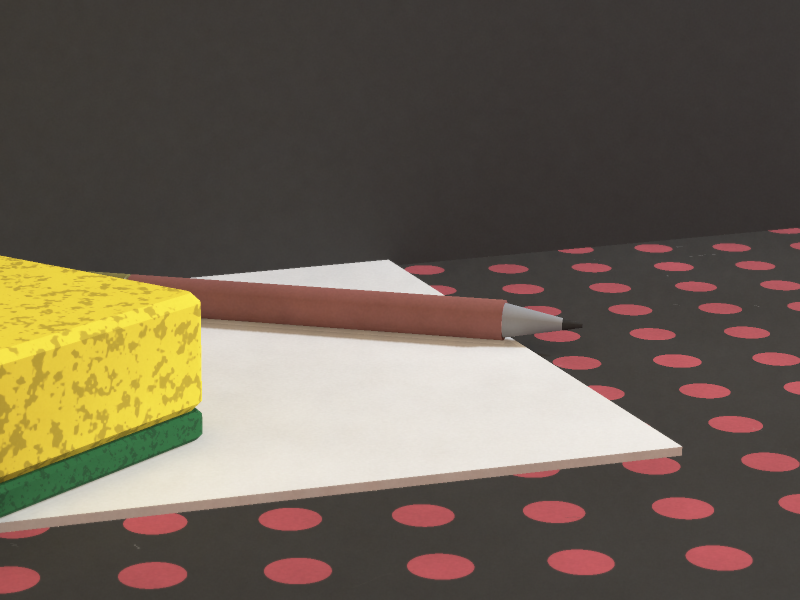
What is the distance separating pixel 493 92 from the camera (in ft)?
1.75

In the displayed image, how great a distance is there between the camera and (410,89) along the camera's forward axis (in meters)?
0.52

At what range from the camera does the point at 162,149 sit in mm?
495

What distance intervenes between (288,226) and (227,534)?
19.9 cm

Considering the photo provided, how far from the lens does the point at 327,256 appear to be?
524 millimetres

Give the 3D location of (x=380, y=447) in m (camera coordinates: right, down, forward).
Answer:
(-0.004, 0.030, 0.369)

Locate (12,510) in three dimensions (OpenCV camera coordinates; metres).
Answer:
(-0.069, 0.038, 0.330)

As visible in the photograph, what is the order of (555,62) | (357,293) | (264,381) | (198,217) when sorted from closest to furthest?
(264,381) < (357,293) < (198,217) < (555,62)

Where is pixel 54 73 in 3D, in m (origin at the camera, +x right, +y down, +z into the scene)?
(-0.090, -0.059, 0.478)

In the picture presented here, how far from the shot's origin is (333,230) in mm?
523

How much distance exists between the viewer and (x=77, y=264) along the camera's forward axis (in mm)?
493

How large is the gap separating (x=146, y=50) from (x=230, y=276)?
0.218ft

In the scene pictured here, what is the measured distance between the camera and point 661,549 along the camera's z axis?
323 mm

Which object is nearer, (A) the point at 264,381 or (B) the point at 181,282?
(A) the point at 264,381

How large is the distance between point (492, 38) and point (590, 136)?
45mm

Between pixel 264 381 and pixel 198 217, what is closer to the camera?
pixel 264 381

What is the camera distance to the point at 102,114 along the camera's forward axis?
0.49 metres

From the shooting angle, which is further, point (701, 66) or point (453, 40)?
point (701, 66)

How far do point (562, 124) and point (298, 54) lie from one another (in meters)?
0.09

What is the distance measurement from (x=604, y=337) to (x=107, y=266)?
136 mm

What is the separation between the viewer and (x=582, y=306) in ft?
1.61

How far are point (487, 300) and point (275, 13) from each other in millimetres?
109

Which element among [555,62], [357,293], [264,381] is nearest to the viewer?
[264,381]
